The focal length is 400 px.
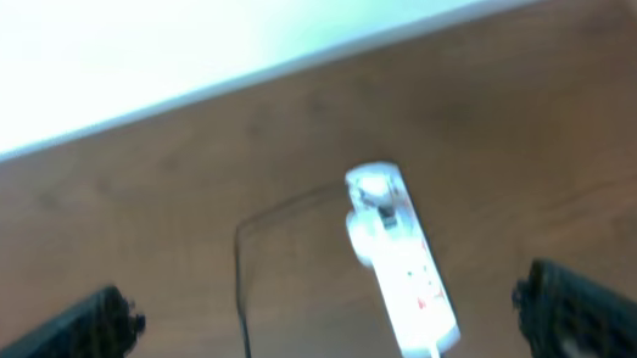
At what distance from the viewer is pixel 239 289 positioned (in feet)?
1.617

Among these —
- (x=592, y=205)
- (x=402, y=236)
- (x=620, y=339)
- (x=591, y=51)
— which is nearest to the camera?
(x=620, y=339)

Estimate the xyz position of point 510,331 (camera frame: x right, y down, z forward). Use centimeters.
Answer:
(20.6, 16.3, 43.2)

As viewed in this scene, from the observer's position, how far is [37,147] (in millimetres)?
623

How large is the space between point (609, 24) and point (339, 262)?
503 mm

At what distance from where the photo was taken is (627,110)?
1.645ft

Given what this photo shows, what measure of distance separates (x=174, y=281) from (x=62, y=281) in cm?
16.4

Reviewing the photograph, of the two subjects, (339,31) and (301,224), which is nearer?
(301,224)

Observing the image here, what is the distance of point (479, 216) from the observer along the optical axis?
0.482 m

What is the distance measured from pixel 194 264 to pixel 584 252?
46.4 cm

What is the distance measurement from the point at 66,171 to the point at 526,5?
745 mm

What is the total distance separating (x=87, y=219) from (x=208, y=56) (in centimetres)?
29.3

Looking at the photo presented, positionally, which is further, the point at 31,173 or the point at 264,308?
the point at 31,173

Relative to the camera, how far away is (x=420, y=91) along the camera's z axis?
0.556 m

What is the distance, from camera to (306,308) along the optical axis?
472mm

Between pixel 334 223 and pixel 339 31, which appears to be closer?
pixel 334 223

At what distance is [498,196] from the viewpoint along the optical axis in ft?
1.597

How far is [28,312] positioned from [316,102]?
19.04 inches

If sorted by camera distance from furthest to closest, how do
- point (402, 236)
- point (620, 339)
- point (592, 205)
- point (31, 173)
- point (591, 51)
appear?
point (31, 173) > point (591, 51) > point (592, 205) > point (402, 236) > point (620, 339)

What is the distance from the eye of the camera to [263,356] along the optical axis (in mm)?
460

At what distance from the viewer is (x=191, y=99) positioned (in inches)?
23.97

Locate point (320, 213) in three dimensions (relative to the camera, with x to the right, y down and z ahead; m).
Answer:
(0.003, 0.044, 0.512)

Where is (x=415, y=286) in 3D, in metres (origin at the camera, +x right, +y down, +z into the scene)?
(0.106, 0.117, 0.437)
